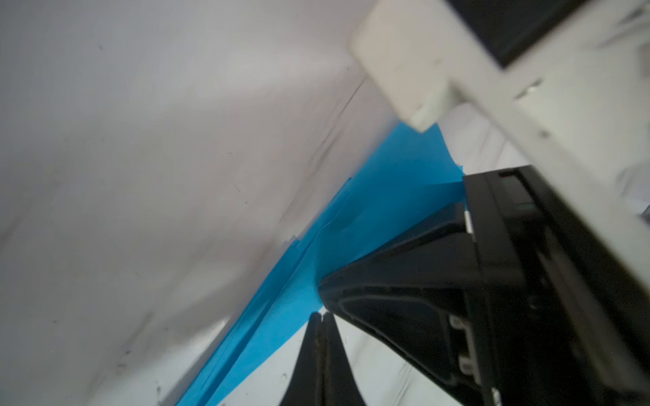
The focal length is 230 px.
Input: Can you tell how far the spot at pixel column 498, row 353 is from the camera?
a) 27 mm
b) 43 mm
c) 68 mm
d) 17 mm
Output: c
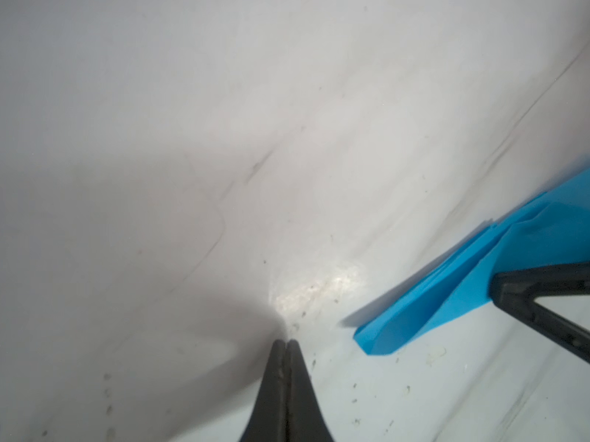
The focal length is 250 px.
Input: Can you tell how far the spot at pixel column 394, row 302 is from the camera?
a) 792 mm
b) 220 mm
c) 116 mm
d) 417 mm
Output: c
